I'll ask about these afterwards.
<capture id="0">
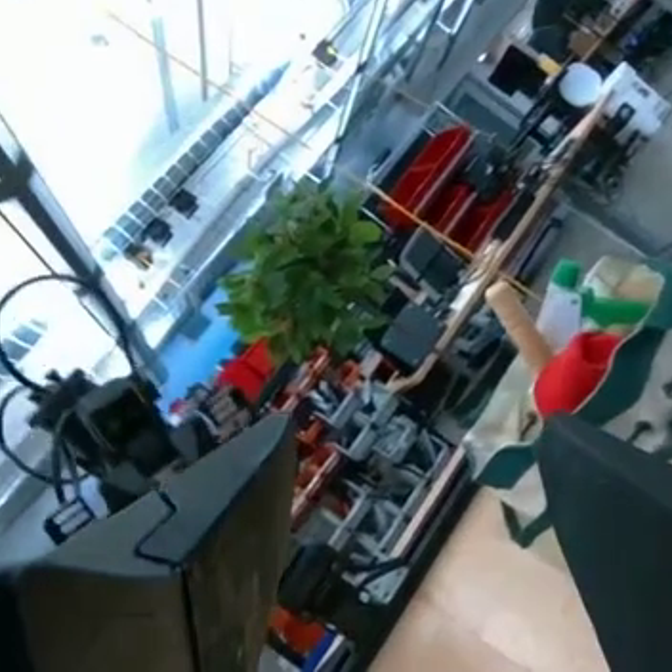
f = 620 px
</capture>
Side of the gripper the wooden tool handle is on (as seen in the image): right
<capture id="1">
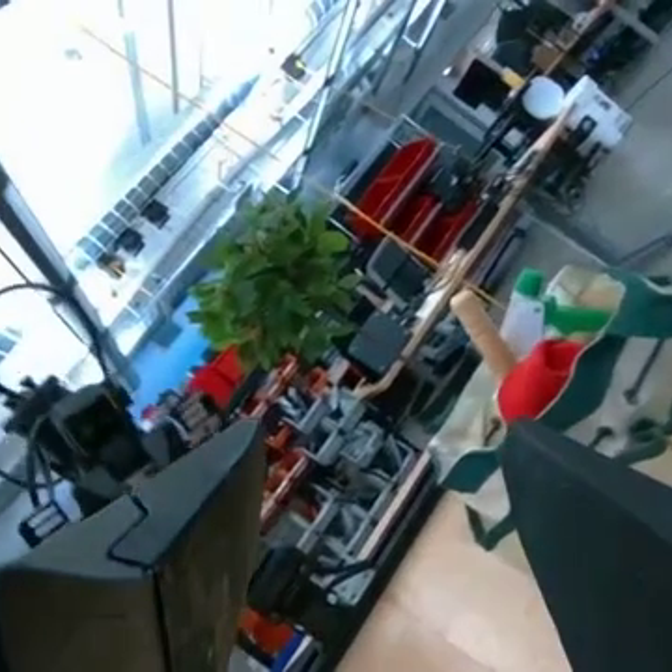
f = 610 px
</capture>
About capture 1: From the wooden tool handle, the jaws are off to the left as seen in the photo.
